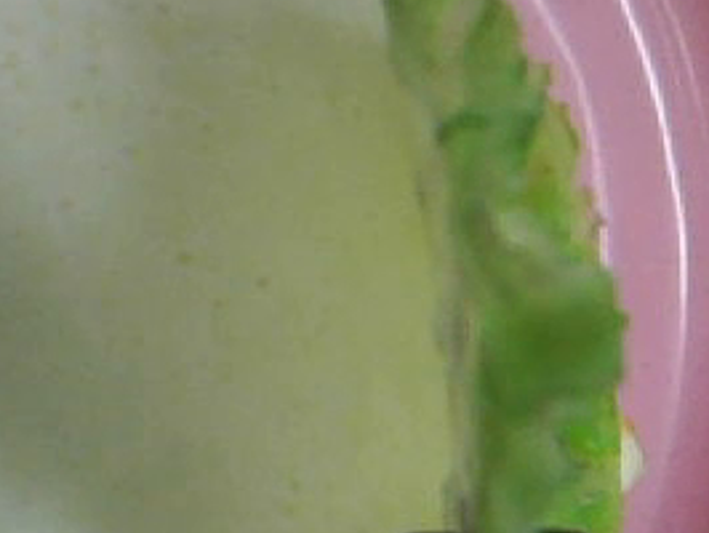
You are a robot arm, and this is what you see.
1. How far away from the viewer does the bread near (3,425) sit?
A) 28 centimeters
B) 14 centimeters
B
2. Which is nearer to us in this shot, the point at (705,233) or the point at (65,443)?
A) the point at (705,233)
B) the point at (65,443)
B
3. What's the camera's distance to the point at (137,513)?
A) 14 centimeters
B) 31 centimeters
A
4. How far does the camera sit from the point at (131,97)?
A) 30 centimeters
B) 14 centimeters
B
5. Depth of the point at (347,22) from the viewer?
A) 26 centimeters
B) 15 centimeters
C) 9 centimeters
B
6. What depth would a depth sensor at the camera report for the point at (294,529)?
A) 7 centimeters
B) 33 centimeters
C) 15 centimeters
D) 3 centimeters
C
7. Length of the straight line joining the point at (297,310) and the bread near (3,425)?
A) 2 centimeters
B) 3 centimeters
B
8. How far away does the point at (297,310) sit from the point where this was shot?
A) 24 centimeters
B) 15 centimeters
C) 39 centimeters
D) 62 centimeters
B
